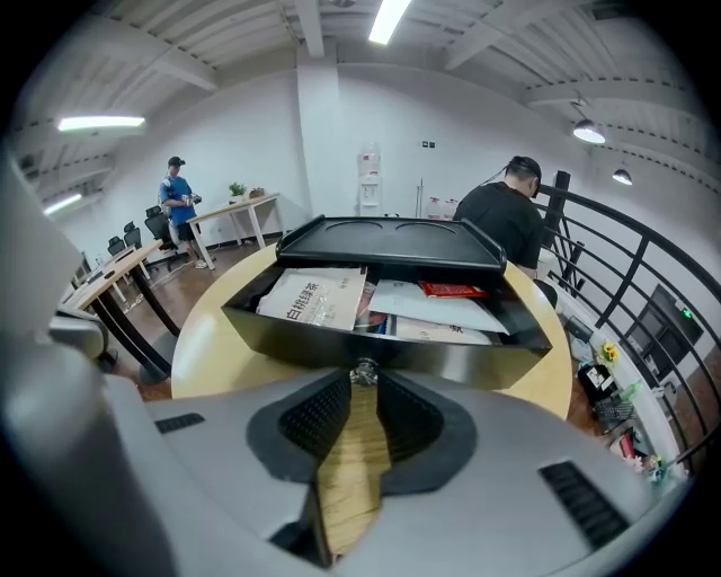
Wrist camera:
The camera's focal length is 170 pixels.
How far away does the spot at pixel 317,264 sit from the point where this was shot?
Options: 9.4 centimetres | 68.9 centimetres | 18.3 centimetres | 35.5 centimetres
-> 18.3 centimetres
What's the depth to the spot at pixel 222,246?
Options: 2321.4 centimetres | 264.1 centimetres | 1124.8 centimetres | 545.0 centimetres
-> 264.1 centimetres
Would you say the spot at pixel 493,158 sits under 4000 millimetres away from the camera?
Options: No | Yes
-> Yes
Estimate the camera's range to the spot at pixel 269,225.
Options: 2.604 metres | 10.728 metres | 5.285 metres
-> 2.604 metres
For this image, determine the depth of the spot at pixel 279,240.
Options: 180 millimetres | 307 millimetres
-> 180 millimetres
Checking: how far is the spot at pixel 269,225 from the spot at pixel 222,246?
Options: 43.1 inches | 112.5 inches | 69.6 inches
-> 43.1 inches
